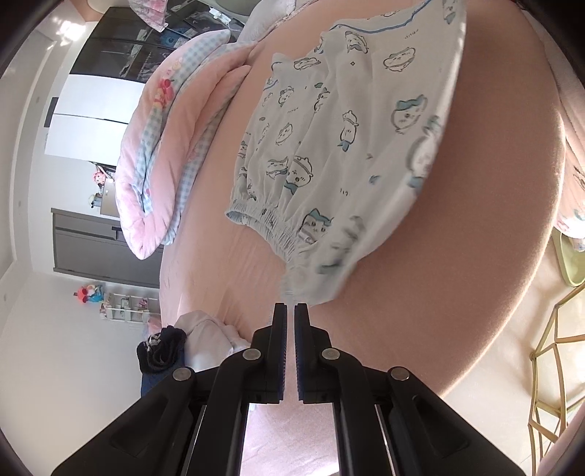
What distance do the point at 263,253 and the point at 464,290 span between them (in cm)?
22.7

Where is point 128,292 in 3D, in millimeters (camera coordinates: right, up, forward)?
(-2029, -529, 2254)

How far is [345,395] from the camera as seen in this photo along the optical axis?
0.06 meters

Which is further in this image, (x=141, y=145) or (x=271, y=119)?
(x=141, y=145)

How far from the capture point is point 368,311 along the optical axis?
5.88 inches

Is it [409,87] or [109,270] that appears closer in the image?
[409,87]

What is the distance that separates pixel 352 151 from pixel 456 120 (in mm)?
89

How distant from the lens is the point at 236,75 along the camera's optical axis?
0.57 meters

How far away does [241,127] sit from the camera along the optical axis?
47.9 cm

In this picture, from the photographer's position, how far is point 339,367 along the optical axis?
0.226 ft

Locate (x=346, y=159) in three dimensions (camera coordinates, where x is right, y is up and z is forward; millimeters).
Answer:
(46, 73, 170)

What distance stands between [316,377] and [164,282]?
47.72 inches

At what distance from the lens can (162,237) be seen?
0.79 meters

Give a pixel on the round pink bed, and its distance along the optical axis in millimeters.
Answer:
(475,219), 97 millimeters

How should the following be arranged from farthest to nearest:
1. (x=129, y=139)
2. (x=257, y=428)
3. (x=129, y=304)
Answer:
(x=129, y=304)
(x=129, y=139)
(x=257, y=428)

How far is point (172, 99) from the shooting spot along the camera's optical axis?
57.8 cm

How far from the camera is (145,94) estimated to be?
20.50 inches

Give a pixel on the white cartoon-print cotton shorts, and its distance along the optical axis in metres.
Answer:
[329,146], 0.192 metres

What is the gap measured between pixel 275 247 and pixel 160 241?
0.75 metres
